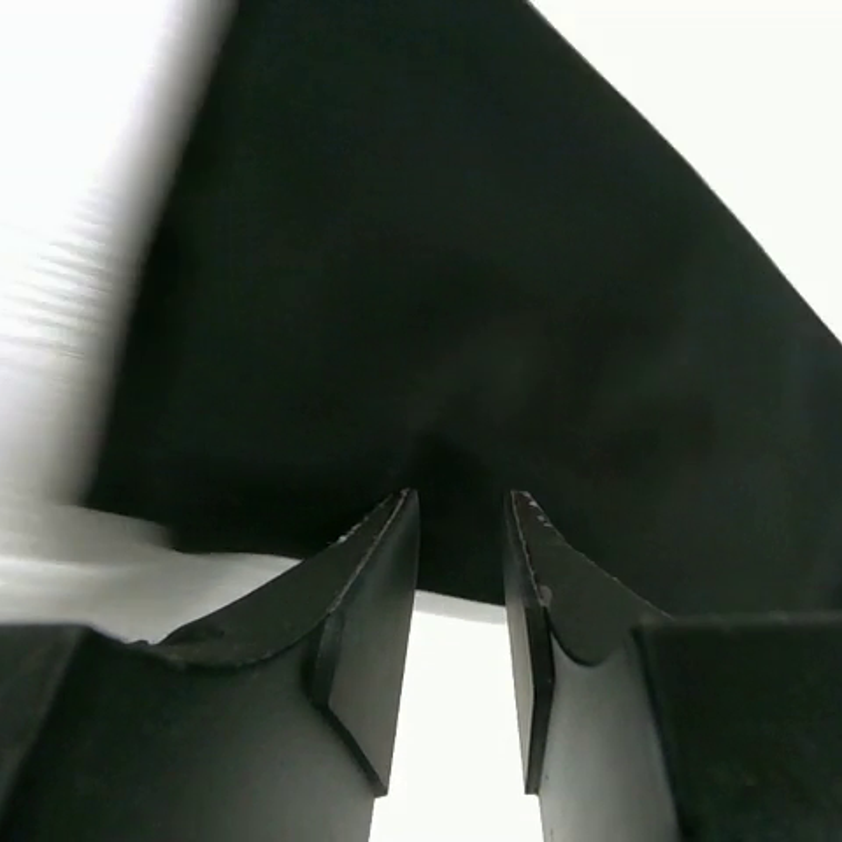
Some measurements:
<question>sideways move needed to align with the black cloth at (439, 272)? In centimetres, please.</question>
<answer>Left: 0.5 centimeters</answer>
<question>Would the hand remain short of the black cloth following a 3.6 centimeters forward move along its axis?
A. No B. Yes</question>
<answer>B. Yes</answer>
